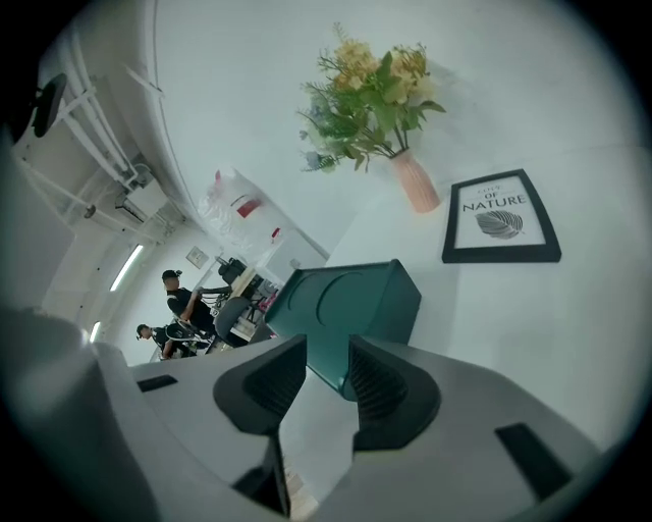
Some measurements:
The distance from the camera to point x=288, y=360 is 8 cm.
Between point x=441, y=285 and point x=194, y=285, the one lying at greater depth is point x=194, y=285.
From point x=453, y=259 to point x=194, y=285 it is 505 cm.
